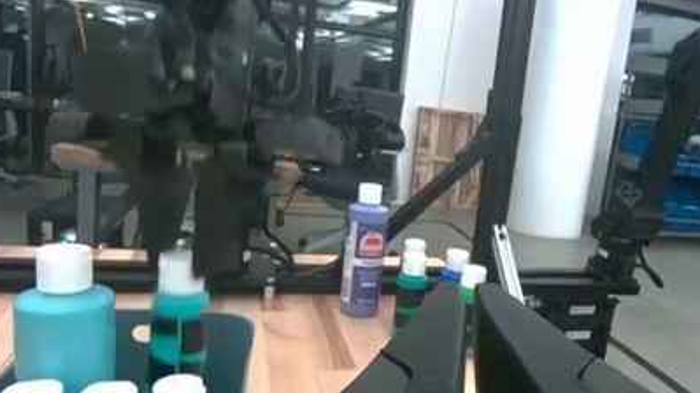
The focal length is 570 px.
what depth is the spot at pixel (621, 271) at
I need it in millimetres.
About 860 mm.

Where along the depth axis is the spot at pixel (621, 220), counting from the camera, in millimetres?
Depth: 834 mm.

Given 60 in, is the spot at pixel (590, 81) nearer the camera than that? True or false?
false

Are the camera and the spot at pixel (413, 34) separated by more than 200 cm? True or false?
true

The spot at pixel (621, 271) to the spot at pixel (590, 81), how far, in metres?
About 3.200 m, straight-line.

